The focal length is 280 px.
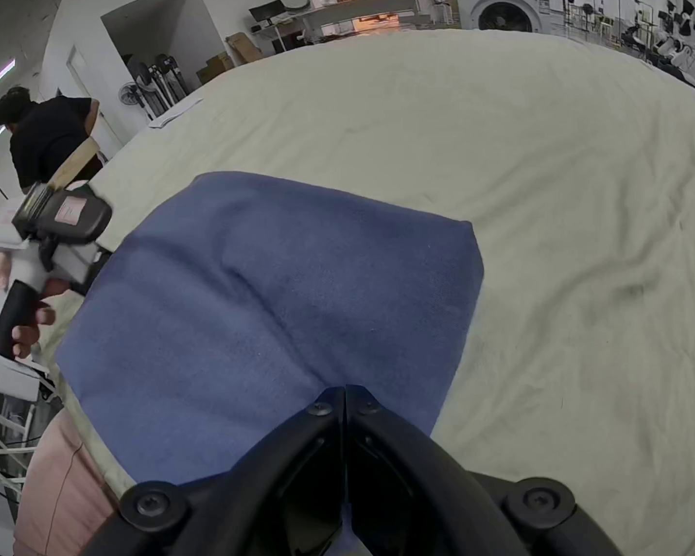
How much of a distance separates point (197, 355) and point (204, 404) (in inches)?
1.48

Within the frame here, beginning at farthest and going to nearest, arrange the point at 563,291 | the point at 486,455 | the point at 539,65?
the point at 539,65 → the point at 563,291 → the point at 486,455

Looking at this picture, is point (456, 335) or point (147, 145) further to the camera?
point (147, 145)

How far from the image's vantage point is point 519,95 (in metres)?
0.226

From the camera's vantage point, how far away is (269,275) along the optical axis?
0.200 metres

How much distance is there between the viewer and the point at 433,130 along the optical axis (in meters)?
0.214

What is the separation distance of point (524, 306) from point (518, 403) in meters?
0.046

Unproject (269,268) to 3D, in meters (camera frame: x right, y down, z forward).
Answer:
(-0.059, -0.007, 0.202)

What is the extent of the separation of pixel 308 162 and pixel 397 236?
110mm

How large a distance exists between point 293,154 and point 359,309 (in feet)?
0.559

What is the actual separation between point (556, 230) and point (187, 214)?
0.310m

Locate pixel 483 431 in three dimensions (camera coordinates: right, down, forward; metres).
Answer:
(0.058, 0.066, 0.097)

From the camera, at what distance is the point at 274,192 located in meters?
0.236

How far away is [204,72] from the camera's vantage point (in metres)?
3.895

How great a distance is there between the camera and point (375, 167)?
0.202 m

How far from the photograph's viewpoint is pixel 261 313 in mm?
189

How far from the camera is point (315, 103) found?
323mm

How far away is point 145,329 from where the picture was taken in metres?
0.199

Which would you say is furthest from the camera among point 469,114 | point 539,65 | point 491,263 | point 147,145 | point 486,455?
point 147,145

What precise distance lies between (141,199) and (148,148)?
1.018 feet

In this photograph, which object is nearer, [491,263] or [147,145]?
[491,263]

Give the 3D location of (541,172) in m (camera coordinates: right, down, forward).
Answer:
(0.140, -0.075, 0.157)
